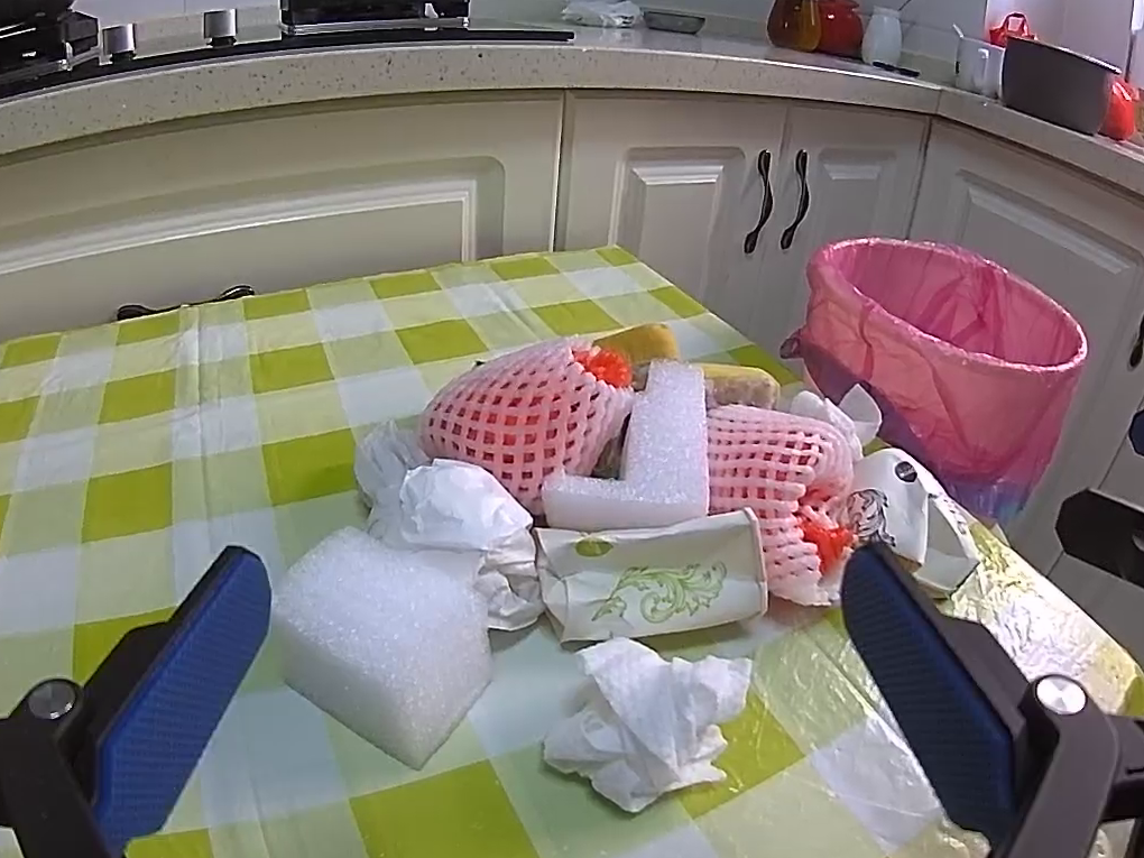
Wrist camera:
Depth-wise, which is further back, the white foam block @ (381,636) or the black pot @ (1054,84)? The black pot
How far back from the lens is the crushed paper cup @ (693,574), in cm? ~27.8 cm
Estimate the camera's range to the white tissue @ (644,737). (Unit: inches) ~8.0 in
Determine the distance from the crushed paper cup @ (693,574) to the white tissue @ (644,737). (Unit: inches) ~3.5 in
